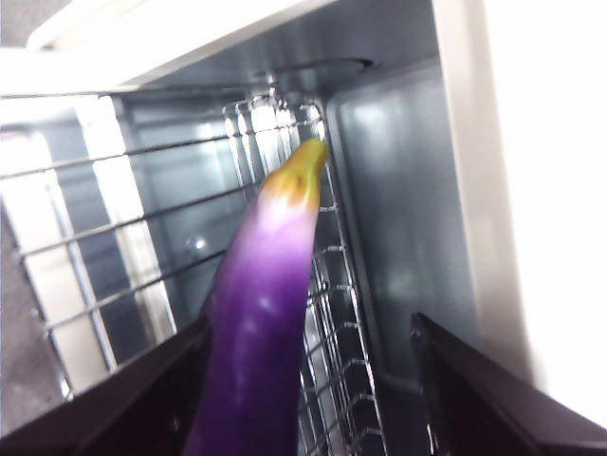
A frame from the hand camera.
What depth would a depth sensor at the camera report for the eggplant?
Estimated at 0.129 m.
alignment move for the eggplant?
It needs 0.018 m left and 0.003 m up.
